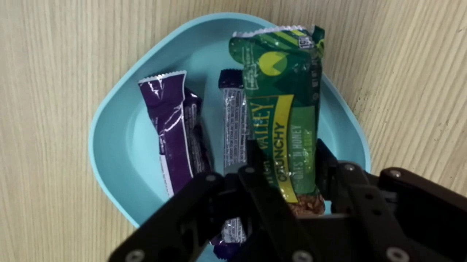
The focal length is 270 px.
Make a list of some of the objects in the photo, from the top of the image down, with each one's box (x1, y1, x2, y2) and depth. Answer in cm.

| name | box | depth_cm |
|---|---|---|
| light blue bowl | [89, 13, 370, 227] | 22.6 |
| purple snack bar | [211, 69, 251, 259] | 19.6 |
| purple snack bar | [138, 71, 211, 197] | 18.4 |

